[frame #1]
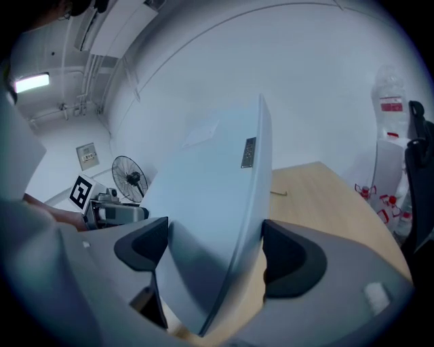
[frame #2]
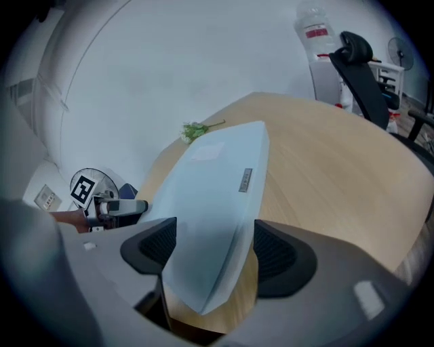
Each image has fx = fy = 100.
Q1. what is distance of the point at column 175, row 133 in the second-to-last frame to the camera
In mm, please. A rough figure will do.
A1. about 987 millimetres

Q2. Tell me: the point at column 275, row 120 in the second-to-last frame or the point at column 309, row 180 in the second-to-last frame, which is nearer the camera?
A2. the point at column 309, row 180 in the second-to-last frame

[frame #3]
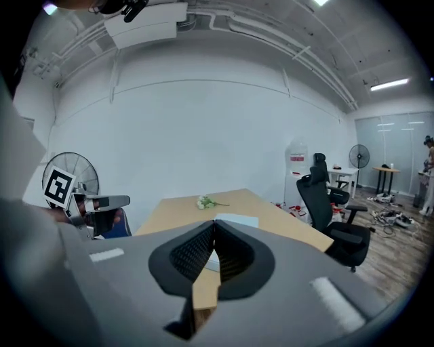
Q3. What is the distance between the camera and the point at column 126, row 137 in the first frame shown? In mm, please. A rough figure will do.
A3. about 1444 millimetres

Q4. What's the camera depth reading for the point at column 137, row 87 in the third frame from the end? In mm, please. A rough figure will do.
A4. about 976 millimetres

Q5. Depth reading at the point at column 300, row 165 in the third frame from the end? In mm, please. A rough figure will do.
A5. about 615 millimetres

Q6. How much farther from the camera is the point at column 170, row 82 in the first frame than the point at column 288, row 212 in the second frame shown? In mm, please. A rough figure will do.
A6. 671 millimetres

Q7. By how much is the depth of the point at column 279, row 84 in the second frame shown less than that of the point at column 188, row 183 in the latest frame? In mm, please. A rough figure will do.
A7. 474 millimetres

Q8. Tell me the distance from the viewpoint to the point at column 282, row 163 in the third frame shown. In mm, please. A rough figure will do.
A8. about 1266 millimetres

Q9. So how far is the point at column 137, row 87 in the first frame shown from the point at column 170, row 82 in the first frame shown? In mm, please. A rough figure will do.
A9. about 720 millimetres

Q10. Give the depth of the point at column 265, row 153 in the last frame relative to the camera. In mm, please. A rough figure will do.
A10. about 1206 millimetres

